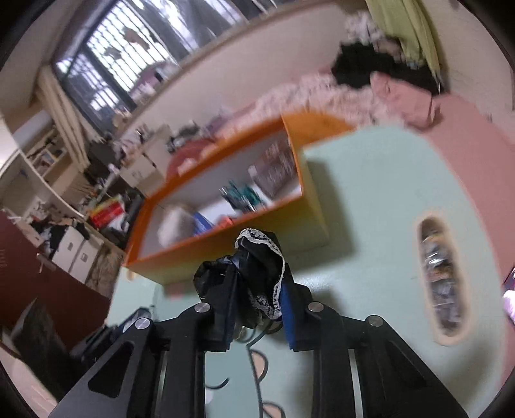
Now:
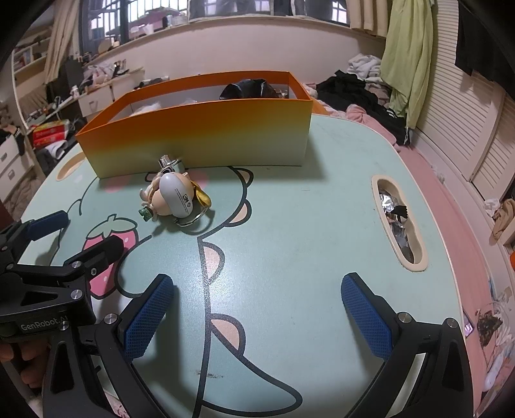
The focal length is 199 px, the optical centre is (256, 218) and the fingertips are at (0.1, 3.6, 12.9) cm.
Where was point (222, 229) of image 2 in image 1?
[264, 337]
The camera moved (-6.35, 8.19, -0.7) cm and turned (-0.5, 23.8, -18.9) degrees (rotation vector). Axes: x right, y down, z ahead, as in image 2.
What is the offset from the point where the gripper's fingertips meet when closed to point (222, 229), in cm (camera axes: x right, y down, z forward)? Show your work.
Match in image 1: (264, 337)
Lens distortion: too large to triangulate
Depth by eye: about 14.4 cm
Right of the camera = (x - centre x) * depth / focal length = (222 - 256) * 14.4 / 199 = -2.5 cm
Down from the camera = (y - centre y) * depth / focal length = (229 - 218) * 14.4 / 199 = 0.8 cm
From the fingertips = (right, down, depth) - fingertips = (-2.5, 0.8, 14.4) - (0.1, 3.6, 12.9) = (-2.6, -2.8, 1.5) cm
Would closing now pinch that exact spot? no
